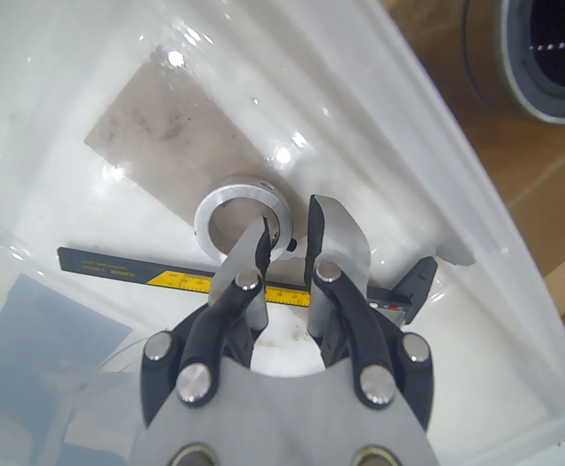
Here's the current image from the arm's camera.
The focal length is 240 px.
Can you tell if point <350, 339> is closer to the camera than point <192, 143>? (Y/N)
Y
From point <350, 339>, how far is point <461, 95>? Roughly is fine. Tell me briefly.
The distance of point <350, 339> from point <461, 95> is about 8cm.
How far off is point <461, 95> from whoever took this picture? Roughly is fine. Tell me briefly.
Point <461, 95> sits 6cm from the camera.
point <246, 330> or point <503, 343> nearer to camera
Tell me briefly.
Point <246, 330> and point <503, 343> differ in depth, and the closer of them is point <246, 330>.
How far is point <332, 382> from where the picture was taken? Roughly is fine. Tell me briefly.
Relative to the camera, point <332, 382> sits at a depth of 6cm.
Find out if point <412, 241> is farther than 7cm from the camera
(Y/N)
Y
